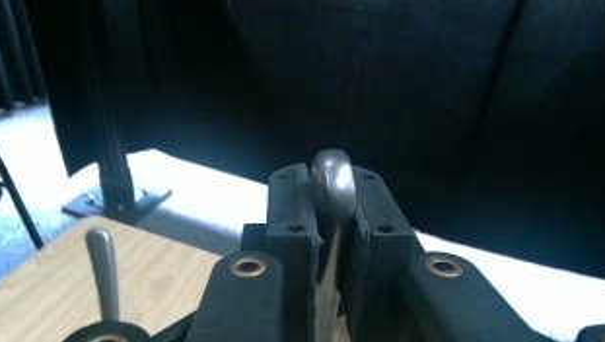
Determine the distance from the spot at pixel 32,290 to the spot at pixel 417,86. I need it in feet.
3.3 feet
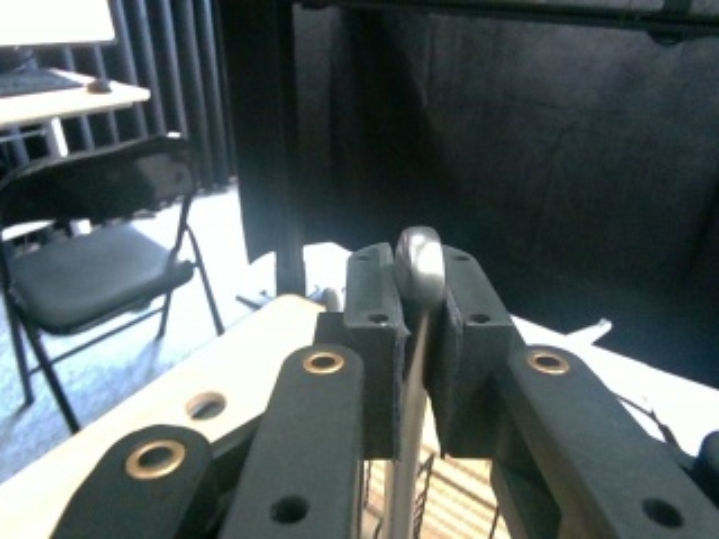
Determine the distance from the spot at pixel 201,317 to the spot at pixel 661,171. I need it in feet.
4.8 feet
